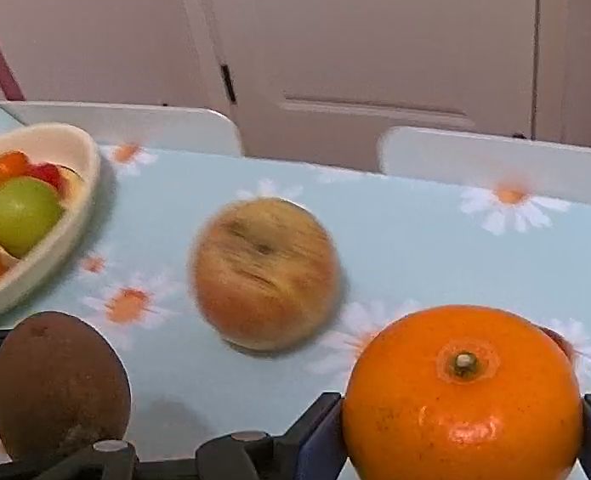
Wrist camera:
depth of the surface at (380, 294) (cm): 33.0
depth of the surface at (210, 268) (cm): 28.7
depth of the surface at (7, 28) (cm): 102.4
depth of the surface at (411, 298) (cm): 32.3
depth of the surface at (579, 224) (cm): 33.1
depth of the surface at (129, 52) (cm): 133.4
